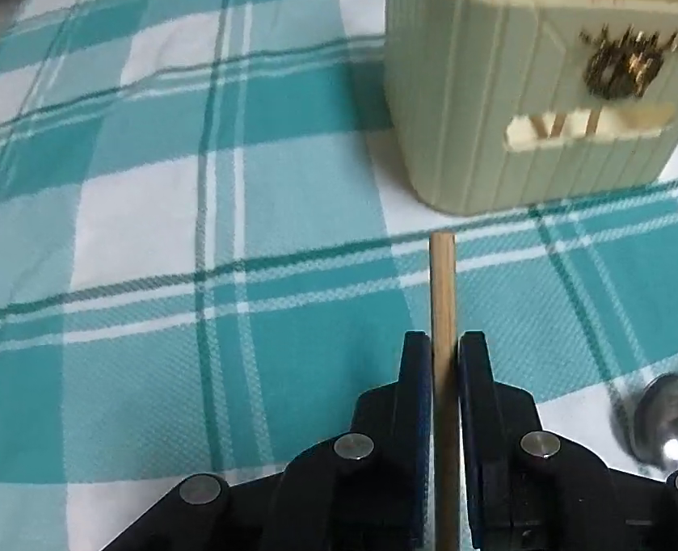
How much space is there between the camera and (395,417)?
0.09 m

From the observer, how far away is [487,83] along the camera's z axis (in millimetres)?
173

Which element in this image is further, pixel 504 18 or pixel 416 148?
pixel 416 148

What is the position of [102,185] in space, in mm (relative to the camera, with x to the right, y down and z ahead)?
(-147, -50, 278)

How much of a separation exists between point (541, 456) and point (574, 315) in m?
0.17

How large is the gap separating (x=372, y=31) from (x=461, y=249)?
0.20 meters

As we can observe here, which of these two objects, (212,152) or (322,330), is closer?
(322,330)

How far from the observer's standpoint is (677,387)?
0.17m

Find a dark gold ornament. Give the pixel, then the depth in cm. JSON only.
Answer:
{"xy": [629, 60], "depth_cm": 15.9}

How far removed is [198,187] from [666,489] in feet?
0.85

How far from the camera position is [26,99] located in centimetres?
33.6

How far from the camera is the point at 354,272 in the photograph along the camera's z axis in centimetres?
23.6

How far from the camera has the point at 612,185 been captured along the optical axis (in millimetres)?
241

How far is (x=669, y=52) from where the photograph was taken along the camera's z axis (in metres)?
0.16

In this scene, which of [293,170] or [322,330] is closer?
[322,330]

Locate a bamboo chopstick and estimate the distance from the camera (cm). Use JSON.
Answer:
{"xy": [444, 283], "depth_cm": 13.9}

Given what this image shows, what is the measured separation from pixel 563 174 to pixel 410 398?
0.18 metres

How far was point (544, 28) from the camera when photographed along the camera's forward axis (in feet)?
0.49

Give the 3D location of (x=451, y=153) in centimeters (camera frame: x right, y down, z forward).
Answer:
(4.9, -5.4, 21.3)
